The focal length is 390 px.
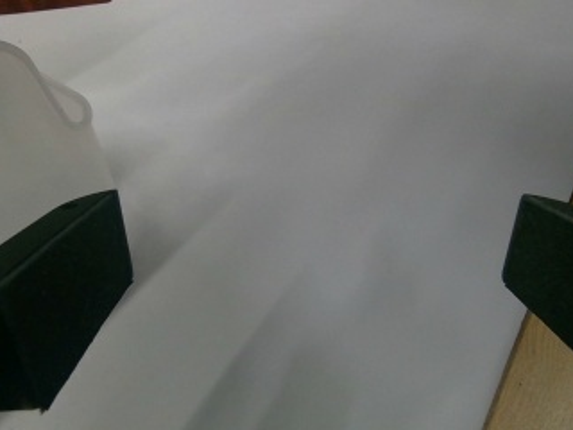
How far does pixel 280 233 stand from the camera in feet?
0.571

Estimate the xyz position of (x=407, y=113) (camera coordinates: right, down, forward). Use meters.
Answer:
(0.070, -0.059, 0.224)

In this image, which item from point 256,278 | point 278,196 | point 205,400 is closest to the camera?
point 205,400

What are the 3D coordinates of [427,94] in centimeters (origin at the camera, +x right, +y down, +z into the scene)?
(8.6, -7.4, 23.6)

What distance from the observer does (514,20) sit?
0.286 meters

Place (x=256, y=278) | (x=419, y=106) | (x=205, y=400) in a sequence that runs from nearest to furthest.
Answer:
(x=205, y=400) < (x=256, y=278) < (x=419, y=106)

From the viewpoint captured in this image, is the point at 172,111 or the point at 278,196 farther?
the point at 172,111

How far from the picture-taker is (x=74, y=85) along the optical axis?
0.255m

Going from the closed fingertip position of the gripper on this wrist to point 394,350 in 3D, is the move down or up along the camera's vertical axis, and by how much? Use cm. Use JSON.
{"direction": "down", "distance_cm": 4.2}

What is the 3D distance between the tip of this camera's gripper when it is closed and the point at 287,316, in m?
0.050

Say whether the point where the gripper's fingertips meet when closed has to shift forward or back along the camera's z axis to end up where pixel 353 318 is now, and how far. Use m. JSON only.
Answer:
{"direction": "forward", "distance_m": 0.036}

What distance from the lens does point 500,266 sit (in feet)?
0.526

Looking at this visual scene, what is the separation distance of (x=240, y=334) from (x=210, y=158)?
9.9 cm

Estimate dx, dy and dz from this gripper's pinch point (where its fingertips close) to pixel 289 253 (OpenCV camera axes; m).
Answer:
(-0.010, 0.010, 0.055)

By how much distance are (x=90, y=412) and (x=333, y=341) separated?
8.7cm

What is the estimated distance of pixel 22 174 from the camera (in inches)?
5.09

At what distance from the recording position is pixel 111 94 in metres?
0.246

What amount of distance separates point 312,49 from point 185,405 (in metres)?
0.235

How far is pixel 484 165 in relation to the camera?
7.75 inches

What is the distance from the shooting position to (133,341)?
0.475 ft

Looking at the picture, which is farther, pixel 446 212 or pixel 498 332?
pixel 446 212

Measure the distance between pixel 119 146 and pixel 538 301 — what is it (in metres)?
0.205

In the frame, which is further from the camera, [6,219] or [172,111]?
[172,111]

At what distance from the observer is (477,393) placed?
0.130 metres

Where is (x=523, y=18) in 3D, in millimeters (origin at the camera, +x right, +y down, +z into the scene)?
(179, -148, 288)

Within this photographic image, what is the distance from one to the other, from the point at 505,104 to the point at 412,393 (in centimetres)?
18.1

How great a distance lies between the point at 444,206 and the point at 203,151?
12.6cm
